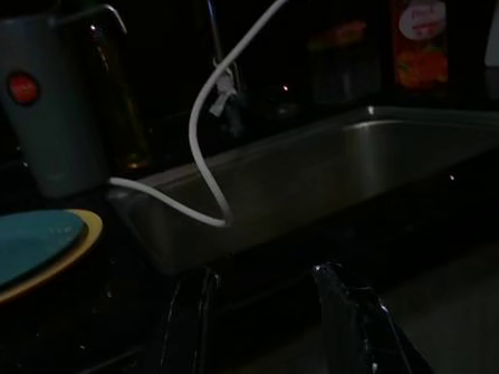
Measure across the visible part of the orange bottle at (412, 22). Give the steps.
Physical size ≈ 8.6 cm
Edges: (392, 23), (445, 21)
Size in pixels = √((445 − 392)² + (23 − 21)²) = 53 px
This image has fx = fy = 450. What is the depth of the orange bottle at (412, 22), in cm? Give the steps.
Depth = focal length × physical size ÷ size in pixels = 450 × 8.6 ÷ 53 = 73.0 cm
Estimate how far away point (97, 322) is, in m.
0.31
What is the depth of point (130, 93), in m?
0.69
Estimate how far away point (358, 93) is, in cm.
86.2
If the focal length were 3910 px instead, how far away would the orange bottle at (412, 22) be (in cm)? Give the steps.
Depth = focal length × physical size ÷ size in pixels = 3910 × 8.6 ÷ 53 = 634.5 cm
